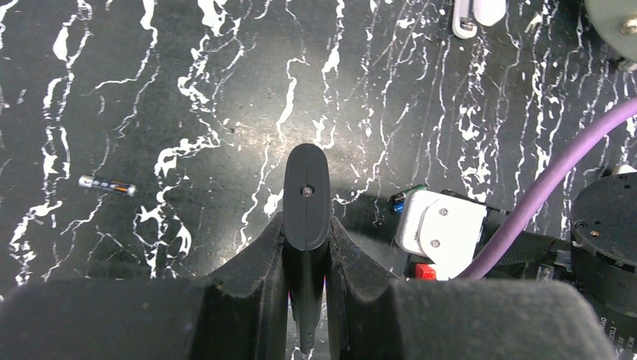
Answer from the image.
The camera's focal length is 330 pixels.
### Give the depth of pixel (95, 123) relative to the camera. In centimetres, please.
28.0 centimetres

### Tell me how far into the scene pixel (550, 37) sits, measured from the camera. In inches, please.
16.9 inches

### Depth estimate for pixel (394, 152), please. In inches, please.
14.5 inches

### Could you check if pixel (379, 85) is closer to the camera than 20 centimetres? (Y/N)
N

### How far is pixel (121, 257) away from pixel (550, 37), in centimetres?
57.5 centimetres

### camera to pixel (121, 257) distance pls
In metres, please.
0.291 metres

